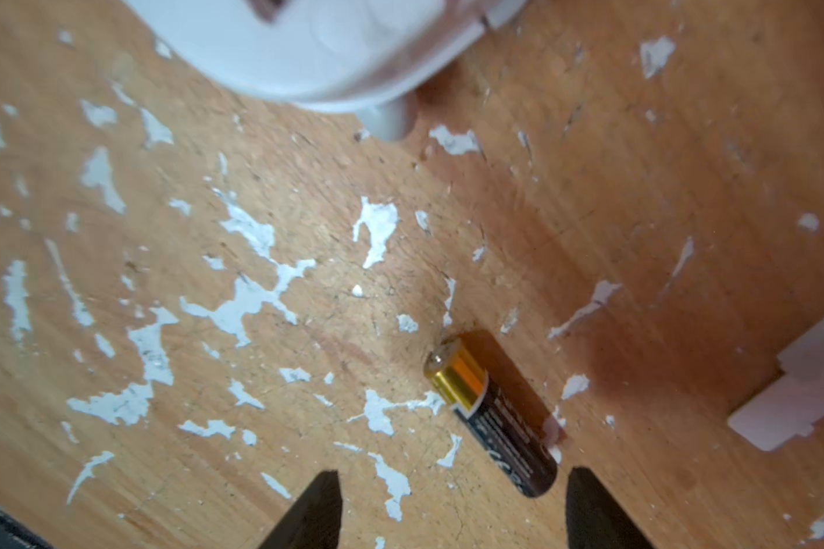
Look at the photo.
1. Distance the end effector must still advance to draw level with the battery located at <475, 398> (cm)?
1.9 cm
